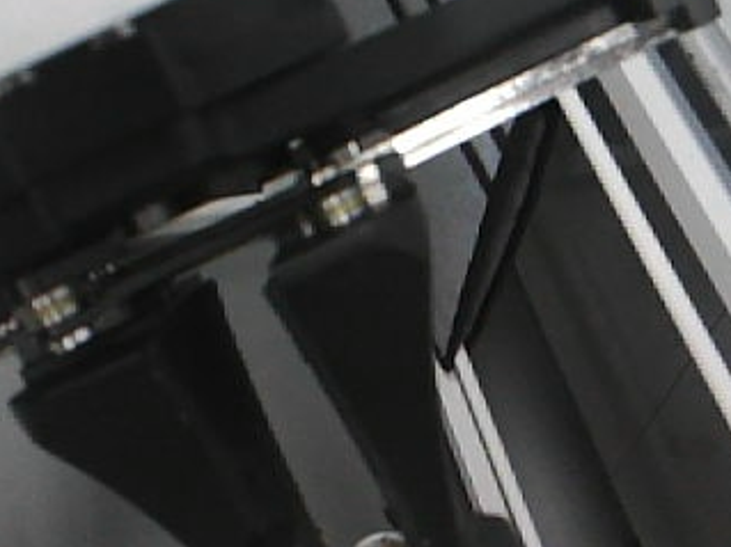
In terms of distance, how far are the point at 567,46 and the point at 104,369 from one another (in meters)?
0.076

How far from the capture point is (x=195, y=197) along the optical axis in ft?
0.502

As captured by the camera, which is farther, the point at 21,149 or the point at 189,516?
the point at 189,516

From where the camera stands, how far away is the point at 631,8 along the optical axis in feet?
0.501

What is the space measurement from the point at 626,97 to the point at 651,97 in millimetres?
15

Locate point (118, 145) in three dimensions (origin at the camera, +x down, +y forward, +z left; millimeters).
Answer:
(-15, 134, 29)

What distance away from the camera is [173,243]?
154mm

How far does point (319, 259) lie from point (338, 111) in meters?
0.020

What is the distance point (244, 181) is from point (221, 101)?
0.016m

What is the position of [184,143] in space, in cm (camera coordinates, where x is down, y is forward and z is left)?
(-1.6, 13.8, 2.2)

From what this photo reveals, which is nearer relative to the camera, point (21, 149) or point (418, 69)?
point (21, 149)

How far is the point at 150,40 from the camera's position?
0.430 feet

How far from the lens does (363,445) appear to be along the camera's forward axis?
154 mm

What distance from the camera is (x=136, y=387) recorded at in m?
0.146

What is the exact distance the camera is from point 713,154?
17.23 inches

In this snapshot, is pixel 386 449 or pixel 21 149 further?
pixel 386 449

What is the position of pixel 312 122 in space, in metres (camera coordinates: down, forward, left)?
(-0.020, 0.147, 0.007)

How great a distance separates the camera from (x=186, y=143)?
5.42 inches

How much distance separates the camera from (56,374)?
147 mm

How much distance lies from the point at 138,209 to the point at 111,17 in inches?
3.00

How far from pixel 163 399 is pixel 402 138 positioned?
0.160 ft
